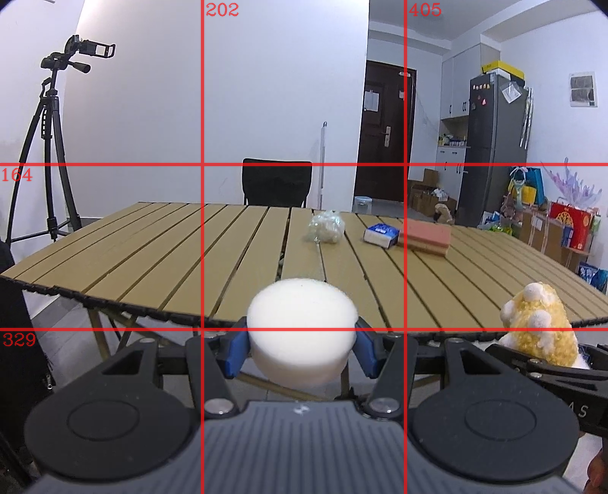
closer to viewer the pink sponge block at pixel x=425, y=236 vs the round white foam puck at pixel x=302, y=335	the round white foam puck
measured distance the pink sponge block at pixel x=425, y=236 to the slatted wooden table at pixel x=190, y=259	0.41 metres
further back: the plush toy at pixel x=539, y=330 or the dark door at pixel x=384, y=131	the dark door
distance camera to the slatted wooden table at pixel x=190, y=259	0.40 metres
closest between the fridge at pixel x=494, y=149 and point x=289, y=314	point x=289, y=314
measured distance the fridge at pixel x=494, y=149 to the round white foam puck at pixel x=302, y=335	3.03 metres
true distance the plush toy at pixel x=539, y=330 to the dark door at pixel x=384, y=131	4.33 metres
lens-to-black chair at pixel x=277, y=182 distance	1.43 metres
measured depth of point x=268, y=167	1.41 metres
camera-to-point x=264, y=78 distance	1.65 metres
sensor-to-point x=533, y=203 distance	2.01 metres
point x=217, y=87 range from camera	1.66 metres
